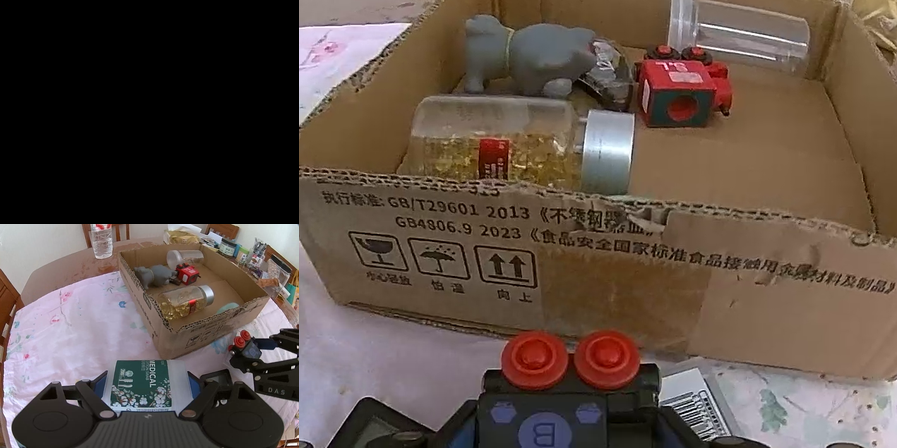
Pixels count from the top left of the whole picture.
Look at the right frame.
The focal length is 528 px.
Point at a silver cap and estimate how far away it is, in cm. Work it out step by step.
Location: (608, 153)
Opposite edges: (583, 149), (631, 154)
Size in the image = √((631 − 583)² + (154 − 149)²) = 48 px
Actual size ≈ 1.9 cm
Distance = focal length × actual size / size in the image = 528 × 1.9 / 48 = 20.9 cm
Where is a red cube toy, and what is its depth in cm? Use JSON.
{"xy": [676, 92], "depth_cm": 25.4}
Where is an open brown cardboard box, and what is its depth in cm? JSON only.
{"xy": [729, 261], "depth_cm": 15.1}
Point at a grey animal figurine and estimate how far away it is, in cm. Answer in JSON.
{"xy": [528, 57], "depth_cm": 25.2}
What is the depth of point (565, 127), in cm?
20.0
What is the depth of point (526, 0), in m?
0.32
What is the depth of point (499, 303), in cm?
18.8
